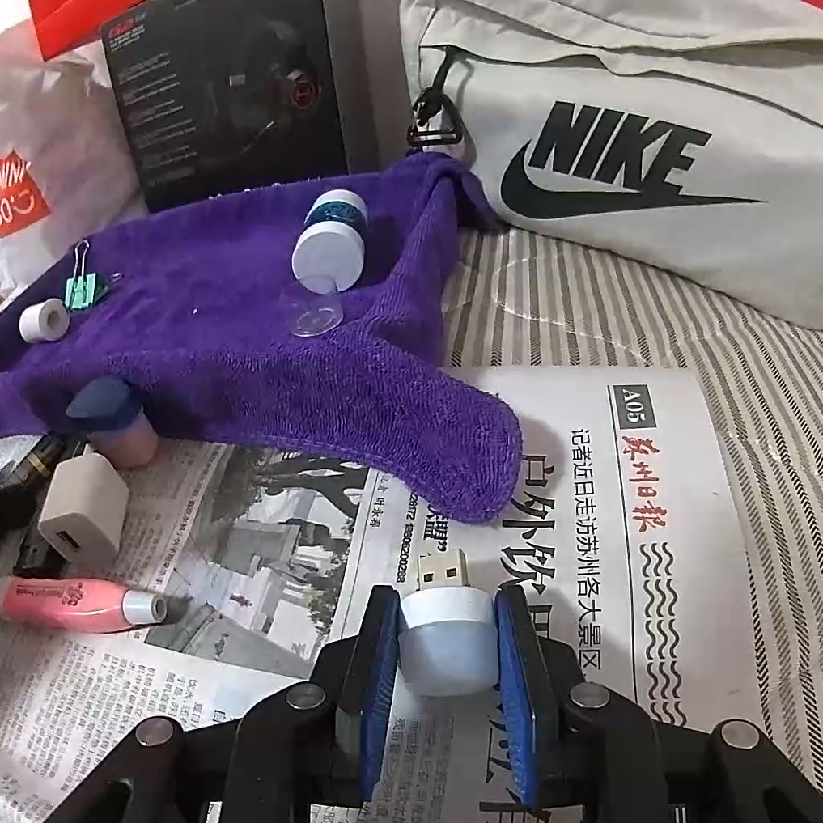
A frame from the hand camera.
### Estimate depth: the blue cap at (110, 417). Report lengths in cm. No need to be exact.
15 centimeters

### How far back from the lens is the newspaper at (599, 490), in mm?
146 millimeters

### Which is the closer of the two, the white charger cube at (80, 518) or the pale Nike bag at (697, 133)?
the white charger cube

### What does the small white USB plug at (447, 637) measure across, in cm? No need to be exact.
2 centimeters

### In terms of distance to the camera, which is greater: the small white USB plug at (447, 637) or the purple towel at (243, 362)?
the purple towel

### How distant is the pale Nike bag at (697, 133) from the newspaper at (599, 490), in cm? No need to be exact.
18 centimeters

